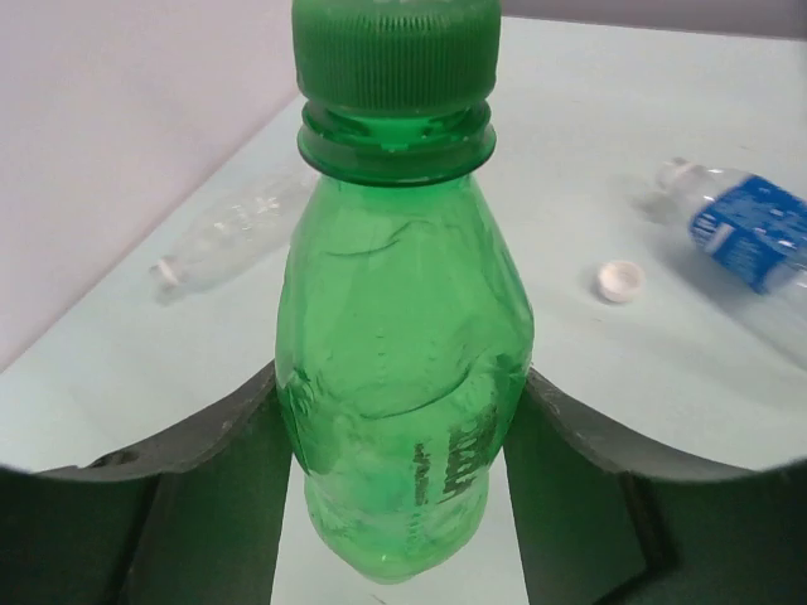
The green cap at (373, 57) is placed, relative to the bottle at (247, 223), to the right in this shot.
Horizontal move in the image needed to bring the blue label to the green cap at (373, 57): left.
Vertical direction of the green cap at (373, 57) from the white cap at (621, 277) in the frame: up
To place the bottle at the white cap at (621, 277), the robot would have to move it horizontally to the right in the image.
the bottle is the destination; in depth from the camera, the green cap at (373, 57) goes farther
